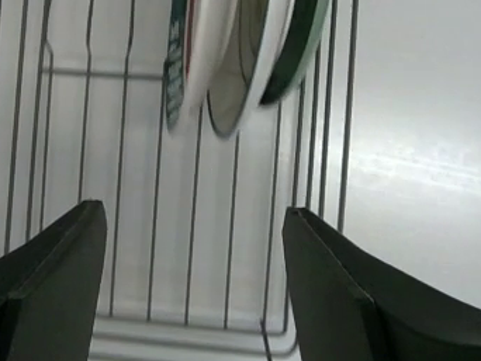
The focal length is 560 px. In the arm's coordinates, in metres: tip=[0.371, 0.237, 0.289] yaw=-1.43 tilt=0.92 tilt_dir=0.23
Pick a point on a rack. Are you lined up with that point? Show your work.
Rack: at (194, 332)
Going straight down, the gripper lands at: (234, 185)
Error right in the image ≈ -0.032 m
Error up in the image ≈ -0.120 m
Image right, in the arm's axes = (cos(yaw), sin(yaw)) = (cos(-1.43), sin(-1.43)) = (0.140, -0.990)
Image up, in the arm's axes = (-sin(yaw), cos(yaw)) = (0.990, 0.140)
Move = error right × image right + error up × image up = -0.032 × (0.140, -0.990) + (-0.120) × (0.990, 0.140) = (-0.123, 0.015) m
New position = tip + move = (0.371, 0.237) + (-0.123, 0.015) = (0.248, 0.252) m
Distance to move = √((-0.123)² + 0.015²) = 0.124 m
Lined up (within 0.02 m)? 0.124 ≥ 0.02, so no
